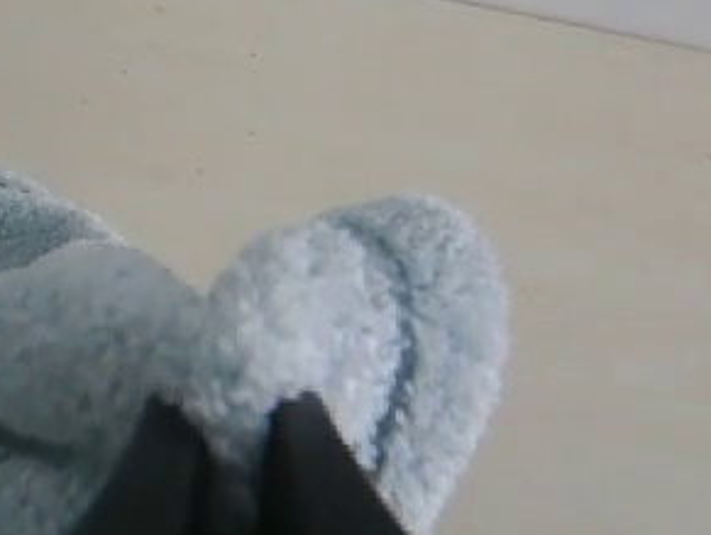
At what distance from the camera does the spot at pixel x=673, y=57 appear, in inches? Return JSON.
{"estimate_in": 22.7}
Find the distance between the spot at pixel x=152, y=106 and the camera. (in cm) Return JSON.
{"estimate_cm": 47.9}
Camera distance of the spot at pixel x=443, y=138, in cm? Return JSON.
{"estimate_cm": 51.9}
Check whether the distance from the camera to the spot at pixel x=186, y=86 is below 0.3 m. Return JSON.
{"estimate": false}
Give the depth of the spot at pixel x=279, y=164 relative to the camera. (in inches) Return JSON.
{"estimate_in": 19.2}
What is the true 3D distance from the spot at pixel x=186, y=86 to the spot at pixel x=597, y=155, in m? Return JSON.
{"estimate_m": 0.184}
